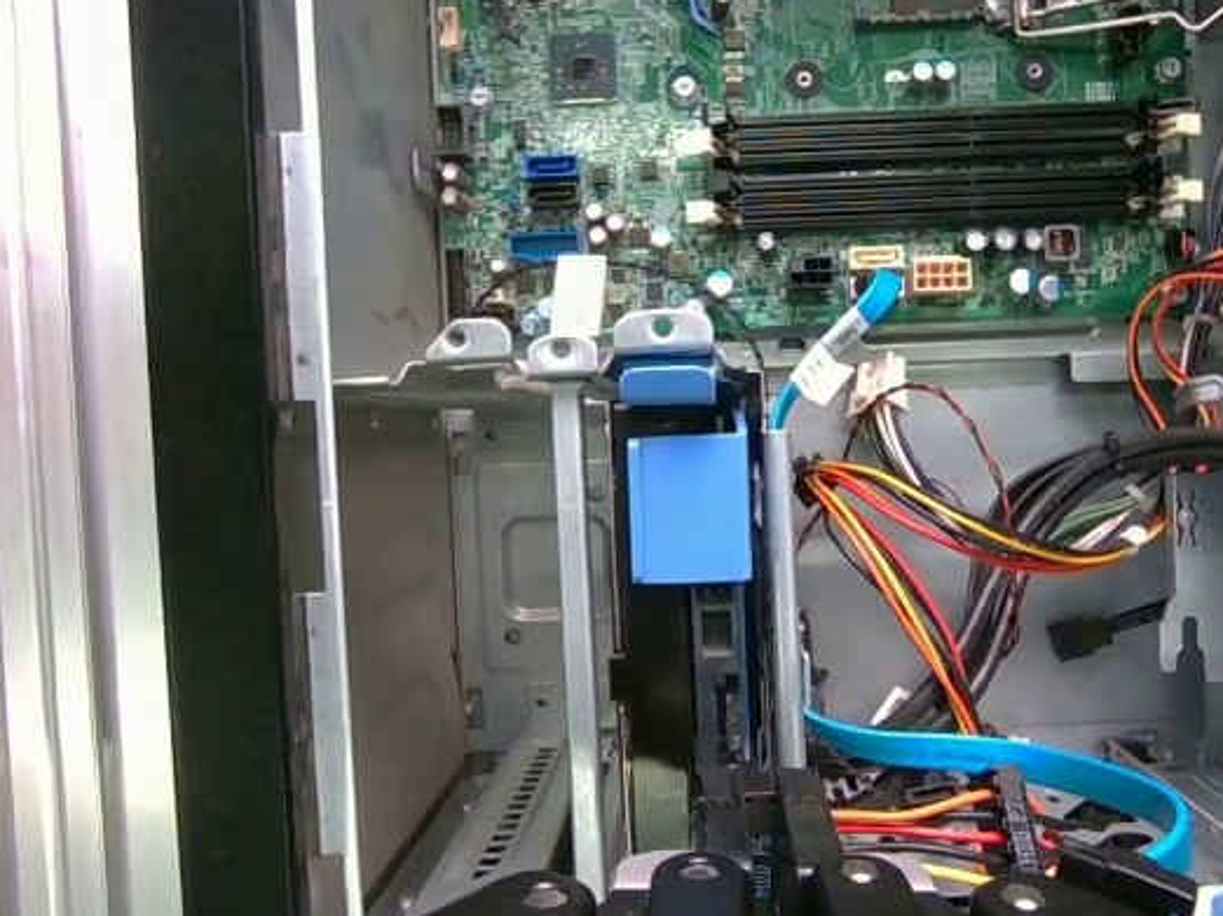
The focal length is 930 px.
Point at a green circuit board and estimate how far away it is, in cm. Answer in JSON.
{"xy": [516, 97], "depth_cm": 30.3}
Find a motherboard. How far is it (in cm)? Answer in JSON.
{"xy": [762, 92], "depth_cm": 30.4}
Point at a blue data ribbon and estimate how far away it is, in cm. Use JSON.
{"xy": [1111, 783], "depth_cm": 17.9}
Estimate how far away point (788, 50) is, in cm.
30.3
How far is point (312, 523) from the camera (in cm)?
15.6
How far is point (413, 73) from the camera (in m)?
0.29
